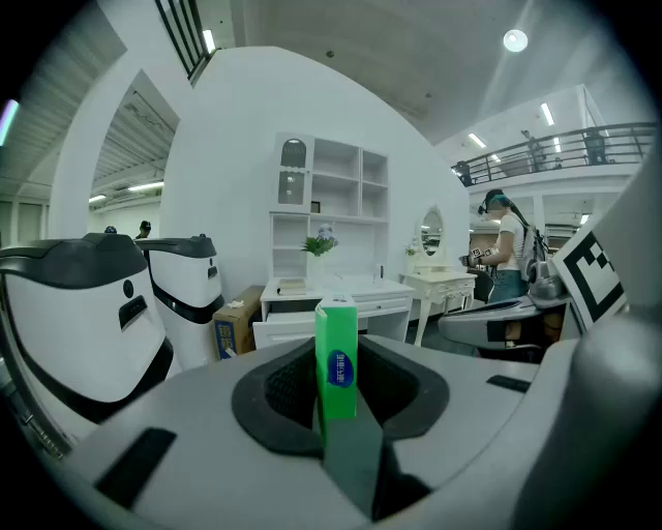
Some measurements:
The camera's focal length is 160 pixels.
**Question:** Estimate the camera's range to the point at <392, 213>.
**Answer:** approx. 161 centimeters

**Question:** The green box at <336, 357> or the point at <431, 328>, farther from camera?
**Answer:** the point at <431, 328>

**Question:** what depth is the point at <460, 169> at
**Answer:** approx. 217 centimeters

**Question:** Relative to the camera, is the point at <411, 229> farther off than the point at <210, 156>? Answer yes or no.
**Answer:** yes

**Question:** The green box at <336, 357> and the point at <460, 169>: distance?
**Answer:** approx. 365 centimeters

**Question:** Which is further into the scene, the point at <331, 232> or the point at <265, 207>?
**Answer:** the point at <265, 207>

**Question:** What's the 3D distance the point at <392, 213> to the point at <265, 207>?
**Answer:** approx. 129 centimeters

